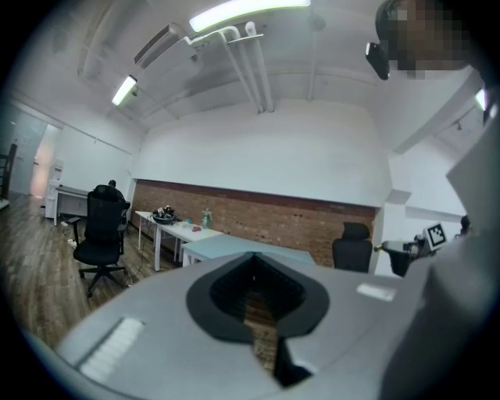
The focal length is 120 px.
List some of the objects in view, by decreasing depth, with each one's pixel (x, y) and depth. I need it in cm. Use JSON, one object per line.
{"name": "green bottle", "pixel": [207, 214], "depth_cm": 171.0}
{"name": "white desk", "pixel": [146, 216], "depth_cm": 160.6}
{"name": "black basket", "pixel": [169, 220], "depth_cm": 146.2}
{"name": "white desk", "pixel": [182, 234], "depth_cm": 122.9}
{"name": "white desk", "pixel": [222, 245], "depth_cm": 118.6}
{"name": "black office chair", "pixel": [351, 252], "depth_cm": 81.3}

